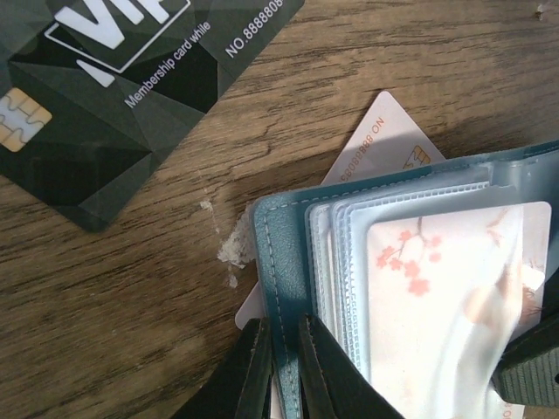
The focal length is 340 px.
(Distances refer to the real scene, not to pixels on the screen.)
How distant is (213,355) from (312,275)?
1.36 inches

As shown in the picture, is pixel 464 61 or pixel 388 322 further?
pixel 464 61

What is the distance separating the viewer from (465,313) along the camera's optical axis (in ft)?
0.334

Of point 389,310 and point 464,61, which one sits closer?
point 389,310

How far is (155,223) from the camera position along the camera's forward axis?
3.30 inches

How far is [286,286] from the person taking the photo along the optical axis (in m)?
0.091

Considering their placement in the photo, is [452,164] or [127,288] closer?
[127,288]

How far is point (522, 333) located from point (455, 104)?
0.267 feet

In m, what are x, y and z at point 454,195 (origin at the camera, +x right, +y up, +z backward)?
(0.047, 0.005, -0.094)

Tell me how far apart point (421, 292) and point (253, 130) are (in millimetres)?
65

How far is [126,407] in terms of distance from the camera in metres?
0.084

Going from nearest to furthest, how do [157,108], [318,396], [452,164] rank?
[318,396] → [157,108] → [452,164]

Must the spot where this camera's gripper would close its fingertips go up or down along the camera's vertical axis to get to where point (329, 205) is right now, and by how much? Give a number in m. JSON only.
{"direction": "up", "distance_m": 0.036}

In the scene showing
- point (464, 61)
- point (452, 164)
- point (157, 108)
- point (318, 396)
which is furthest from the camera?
point (464, 61)

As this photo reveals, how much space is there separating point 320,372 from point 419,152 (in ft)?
0.278

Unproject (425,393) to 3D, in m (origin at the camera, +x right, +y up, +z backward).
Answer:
(0.045, -0.056, -0.106)

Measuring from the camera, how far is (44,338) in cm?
7.5

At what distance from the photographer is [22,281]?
0.239 feet

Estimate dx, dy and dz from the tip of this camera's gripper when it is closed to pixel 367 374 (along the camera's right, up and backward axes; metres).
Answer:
(0.024, -0.012, -0.003)

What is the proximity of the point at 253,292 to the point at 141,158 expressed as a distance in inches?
1.81

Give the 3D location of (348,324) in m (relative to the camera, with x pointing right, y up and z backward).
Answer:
(0.018, -0.031, -0.093)

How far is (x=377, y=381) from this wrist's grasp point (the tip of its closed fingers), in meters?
0.032

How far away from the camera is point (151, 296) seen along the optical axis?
0.084 meters

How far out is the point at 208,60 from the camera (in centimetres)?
8.6

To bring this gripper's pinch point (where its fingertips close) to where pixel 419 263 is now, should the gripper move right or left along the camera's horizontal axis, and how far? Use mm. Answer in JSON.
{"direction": "right", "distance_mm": 37}

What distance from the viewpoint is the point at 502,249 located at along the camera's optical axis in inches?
3.81
